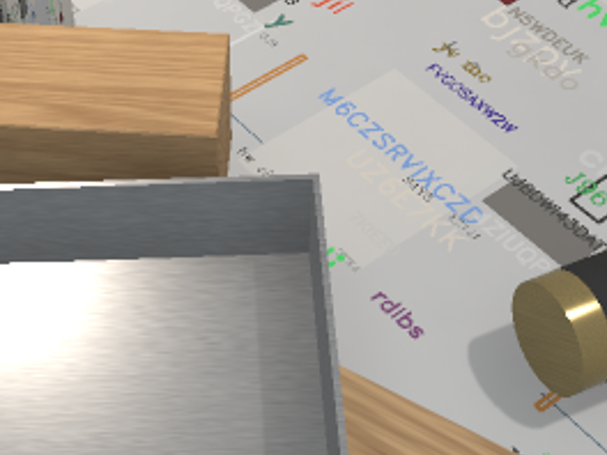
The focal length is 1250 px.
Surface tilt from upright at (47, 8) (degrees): 0
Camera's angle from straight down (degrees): 41
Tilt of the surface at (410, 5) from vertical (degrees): 90
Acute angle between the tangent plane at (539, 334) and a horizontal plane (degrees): 90
